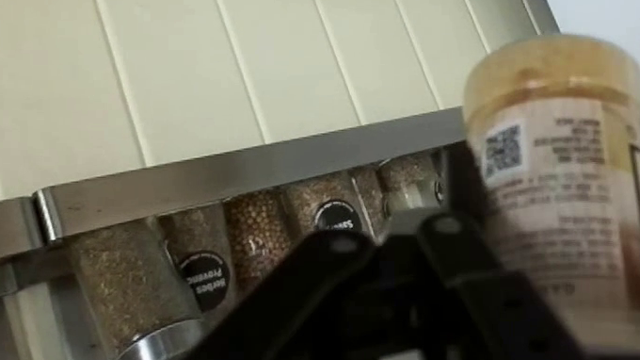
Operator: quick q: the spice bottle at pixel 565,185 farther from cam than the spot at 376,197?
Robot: no
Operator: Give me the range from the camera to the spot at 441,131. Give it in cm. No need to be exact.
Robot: About 47 cm.
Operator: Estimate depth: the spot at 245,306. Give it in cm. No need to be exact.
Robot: Estimated at 11 cm.
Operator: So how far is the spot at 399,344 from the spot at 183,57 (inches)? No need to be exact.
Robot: Best guess: 16 in.
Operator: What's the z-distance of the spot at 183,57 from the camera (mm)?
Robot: 508 mm or so.
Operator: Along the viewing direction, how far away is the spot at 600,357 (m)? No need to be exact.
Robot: Approximately 0.09 m.
